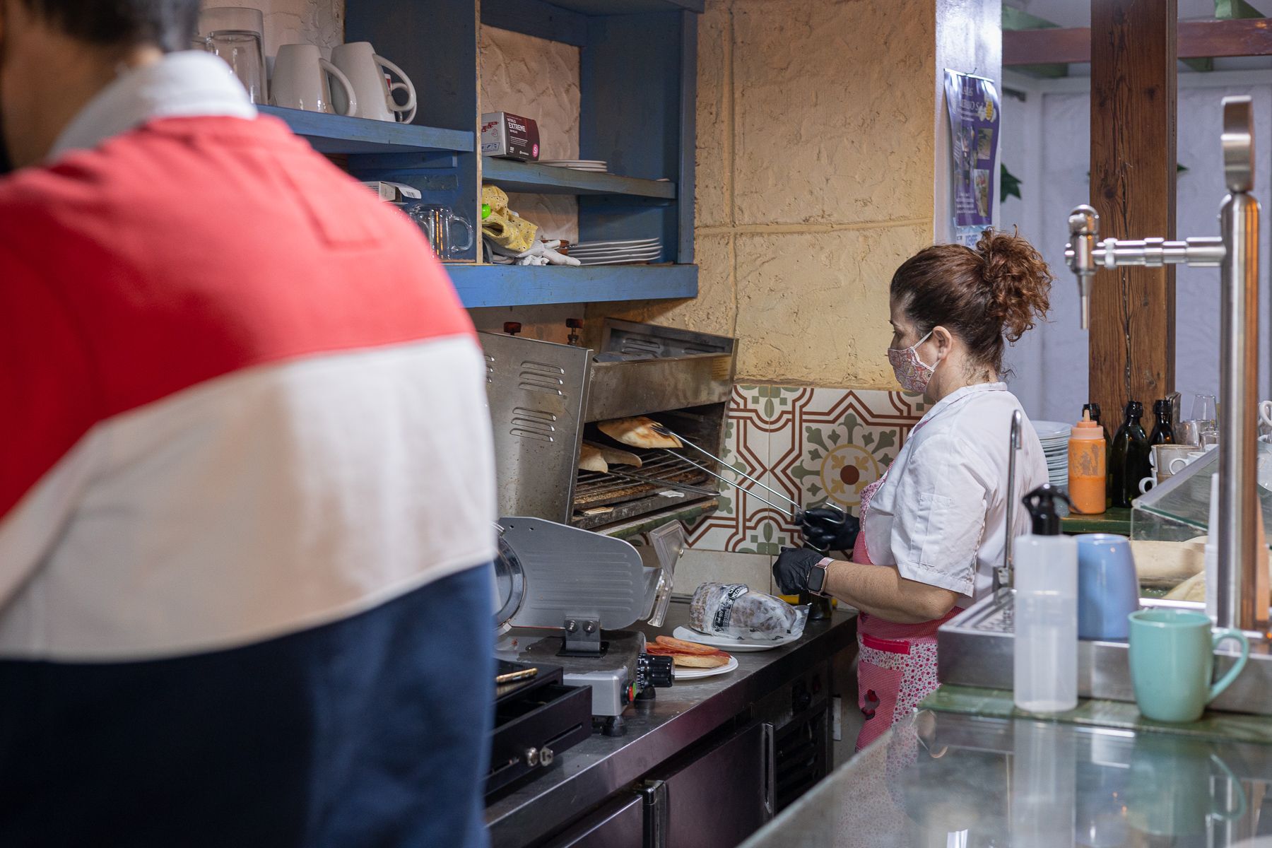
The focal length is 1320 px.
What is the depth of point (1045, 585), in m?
1.695
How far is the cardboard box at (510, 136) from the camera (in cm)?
318.6
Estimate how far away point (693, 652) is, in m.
3.127
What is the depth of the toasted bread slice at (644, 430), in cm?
368.2
